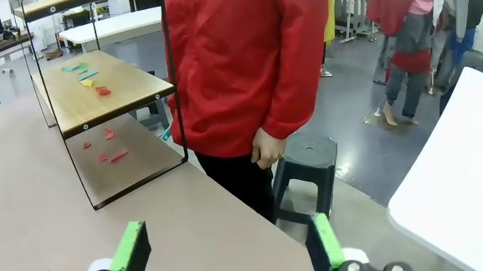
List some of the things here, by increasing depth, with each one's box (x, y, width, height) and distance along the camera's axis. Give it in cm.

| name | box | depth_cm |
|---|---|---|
| red paper scrap | [95, 86, 16, 10] | 51.1 |
| dark grey plastic stool | [274, 133, 63, 91] | 128.8 |
| white table | [59, 7, 103, 47] | 181.5 |

